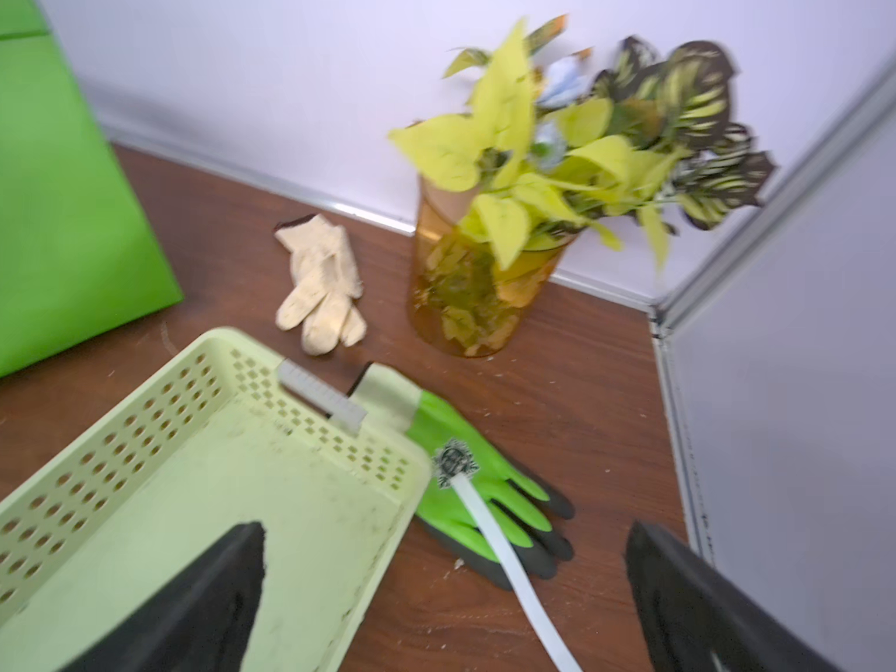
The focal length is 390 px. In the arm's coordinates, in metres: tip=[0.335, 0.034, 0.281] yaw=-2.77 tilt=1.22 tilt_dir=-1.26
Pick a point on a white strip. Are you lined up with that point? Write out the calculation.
White strip: pixel (508, 559)
Where the gripper would land if lowered vertically: (362, 657)
Gap right in the picture: about 0.113 m
Gap up in the picture: about 0.061 m
Picture right, in the arm's axes = (cos(yaw), sin(yaw)) = (cos(-2.77), sin(-2.77)) = (-0.932, -0.363)
Picture up, in the arm's axes = (-sin(yaw), cos(yaw)) = (0.363, -0.932)
Move = gap right * picture right + gap up * picture up = 0.113 * (-0.932, -0.363) + 0.061 * (0.363, -0.932) = (-0.083, -0.098) m
Goal = tip + move = (0.335, 0.034) + (-0.083, -0.098) = (0.252, -0.064) m
Distance to move = sqrt((-0.083)^2 + (-0.098)^2) = 0.128 m
Lined up (within 0.02 m)? 0.128 >= 0.02, so no
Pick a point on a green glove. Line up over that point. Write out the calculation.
Green glove: pixel (496, 499)
Where the gripper would land if lowered vertically: (362, 657)
Gap right in the picture: about 0.107 m
Gap up in the picture: about 0.107 m
Picture right, in the arm's axes = (cos(yaw), sin(yaw)) = (cos(-2.77), sin(-2.77)) = (-0.932, -0.363)
Picture up, in the arm's axes = (-sin(yaw), cos(yaw)) = (0.363, -0.932)
Move = gap right * picture right + gap up * picture up = 0.107 * (-0.932, -0.363) + 0.107 * (0.363, -0.932) = (-0.061, -0.139) m
Goal = tip + move = (0.335, 0.034) + (-0.061, -0.139) = (0.274, -0.105) m
Distance to move = sqrt((-0.061)^2 + (-0.139)^2) = 0.152 m
Lined up before moving (within 0.02 m)? 0.152 >= 0.02, so no
